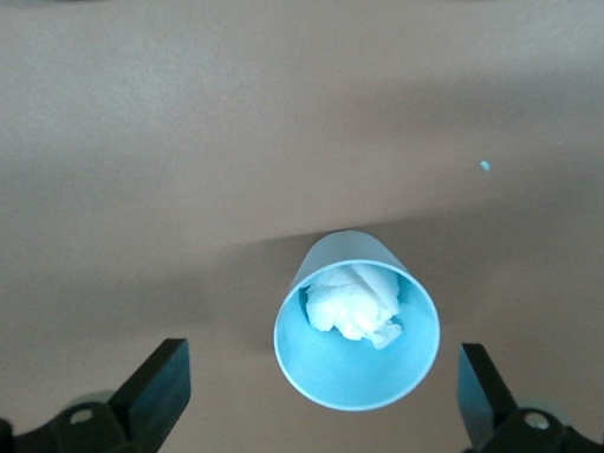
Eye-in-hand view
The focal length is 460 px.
teleop check: sideways distance from claw to the cup at x=357, y=337? Right: 0.5 inches
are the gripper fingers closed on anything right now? No, they're open.
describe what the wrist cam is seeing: A light blue cup lies on a plain beige-brown surface with a crumpled white tissue-like wad inside it. Two black gripper fingers come in from the bottom corners, and there's a tiny blue speck on the surface at the upper right.
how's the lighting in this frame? It's fairly soft and a bit dim, with diffuse shadows across the surface.
